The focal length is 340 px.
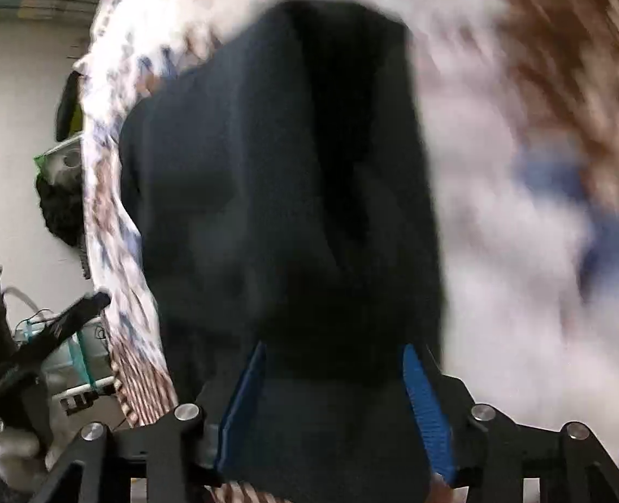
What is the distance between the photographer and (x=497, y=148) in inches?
5.82

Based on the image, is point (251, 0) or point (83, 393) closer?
point (251, 0)

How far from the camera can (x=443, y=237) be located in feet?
0.568

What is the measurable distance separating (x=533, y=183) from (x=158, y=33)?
1.517ft

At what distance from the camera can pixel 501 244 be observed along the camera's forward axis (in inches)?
6.01

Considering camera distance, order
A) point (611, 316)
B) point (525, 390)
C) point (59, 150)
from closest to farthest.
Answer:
point (611, 316) < point (525, 390) < point (59, 150)

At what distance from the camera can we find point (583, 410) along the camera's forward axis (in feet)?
0.403

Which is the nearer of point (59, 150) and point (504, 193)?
point (504, 193)

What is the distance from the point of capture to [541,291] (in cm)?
14.1

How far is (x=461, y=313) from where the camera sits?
6.71 inches

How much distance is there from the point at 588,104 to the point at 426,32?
0.336 ft

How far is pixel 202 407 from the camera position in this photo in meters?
0.081

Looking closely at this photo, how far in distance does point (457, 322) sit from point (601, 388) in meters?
0.098

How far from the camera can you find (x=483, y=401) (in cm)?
16.4

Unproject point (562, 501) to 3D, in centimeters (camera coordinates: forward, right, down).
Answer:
(3.9, 5.1, 5.2)

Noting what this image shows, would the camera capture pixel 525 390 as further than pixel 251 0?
No

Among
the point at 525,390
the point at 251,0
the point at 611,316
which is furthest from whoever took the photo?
the point at 251,0

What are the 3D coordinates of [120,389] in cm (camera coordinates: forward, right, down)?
(56.9, -39.6, 27.7)

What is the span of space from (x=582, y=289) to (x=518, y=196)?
0.194ft

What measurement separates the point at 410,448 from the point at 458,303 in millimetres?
95

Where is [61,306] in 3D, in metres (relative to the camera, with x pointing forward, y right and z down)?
(1.326, -1.257, 0.261)

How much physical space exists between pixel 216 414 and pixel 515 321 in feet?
0.501

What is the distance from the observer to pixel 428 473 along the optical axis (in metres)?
0.171
